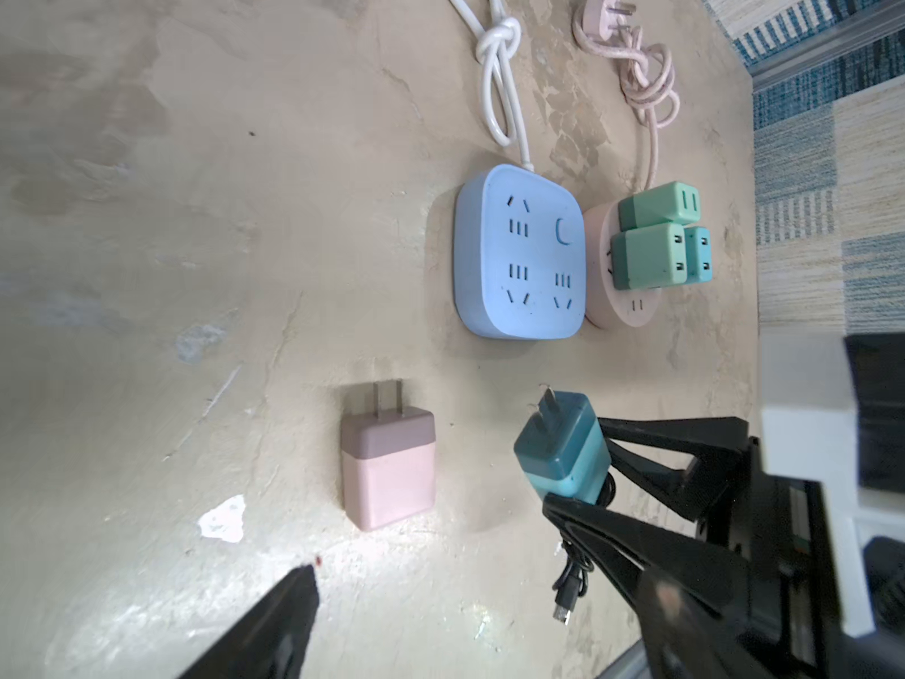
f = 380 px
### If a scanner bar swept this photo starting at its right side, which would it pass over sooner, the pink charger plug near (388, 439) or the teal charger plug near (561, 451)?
The teal charger plug.

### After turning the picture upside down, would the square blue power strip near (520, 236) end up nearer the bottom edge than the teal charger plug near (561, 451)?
Yes.

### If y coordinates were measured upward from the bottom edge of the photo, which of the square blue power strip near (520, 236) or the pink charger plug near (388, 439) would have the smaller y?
The pink charger plug.

